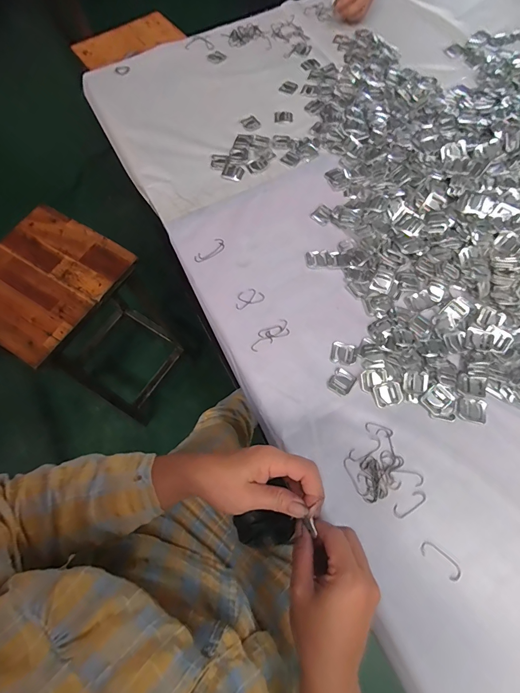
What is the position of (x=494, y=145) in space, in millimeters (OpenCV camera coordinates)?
(348, -299, 527)

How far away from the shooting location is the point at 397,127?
2.044 ft

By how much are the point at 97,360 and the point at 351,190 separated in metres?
1.058

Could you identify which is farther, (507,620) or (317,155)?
(317,155)

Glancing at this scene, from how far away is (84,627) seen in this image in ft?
0.774

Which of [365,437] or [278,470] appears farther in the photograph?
[365,437]

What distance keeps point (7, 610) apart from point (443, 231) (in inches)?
24.06

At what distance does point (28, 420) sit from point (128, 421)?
0.431 m

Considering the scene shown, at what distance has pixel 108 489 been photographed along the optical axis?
326mm

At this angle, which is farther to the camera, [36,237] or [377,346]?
[36,237]

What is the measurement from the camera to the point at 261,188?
60.1 cm

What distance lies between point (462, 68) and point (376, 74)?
0.175m

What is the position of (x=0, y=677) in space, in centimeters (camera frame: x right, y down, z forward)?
(-14.1, 18.0, 19.3)

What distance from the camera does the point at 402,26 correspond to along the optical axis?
743 mm

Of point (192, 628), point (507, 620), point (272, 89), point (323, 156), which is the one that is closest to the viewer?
point (192, 628)

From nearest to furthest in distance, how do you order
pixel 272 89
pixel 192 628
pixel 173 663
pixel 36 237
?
pixel 173 663
pixel 192 628
pixel 272 89
pixel 36 237

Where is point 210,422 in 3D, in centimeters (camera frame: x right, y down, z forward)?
(-11.5, 17.5, 81.3)

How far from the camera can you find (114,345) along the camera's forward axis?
1.330 metres

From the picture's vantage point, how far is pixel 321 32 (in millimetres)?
749

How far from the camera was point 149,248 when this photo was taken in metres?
1.429

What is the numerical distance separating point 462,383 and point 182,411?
3.088ft

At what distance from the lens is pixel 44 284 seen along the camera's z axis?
73.6 centimetres

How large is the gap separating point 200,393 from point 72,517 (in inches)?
35.99
